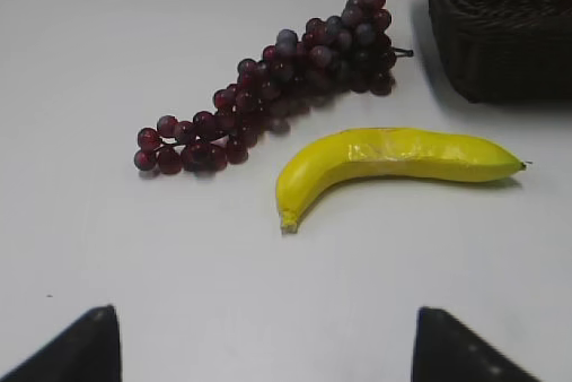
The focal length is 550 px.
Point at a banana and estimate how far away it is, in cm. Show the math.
Pixel: (343, 156)
Opposite edges: (277, 192), (483, 139)
Size in the image = √((483 - 277)² + (192 - 139)²) = 213 px
Actual size ≈ 15.7 cm
Distance from the camera = focal length · actual size / size in the image = 550 · 15.7 / 213 = 40.5 cm
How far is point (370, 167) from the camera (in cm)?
41.3
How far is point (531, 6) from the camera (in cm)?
54.6
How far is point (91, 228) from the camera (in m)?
0.420
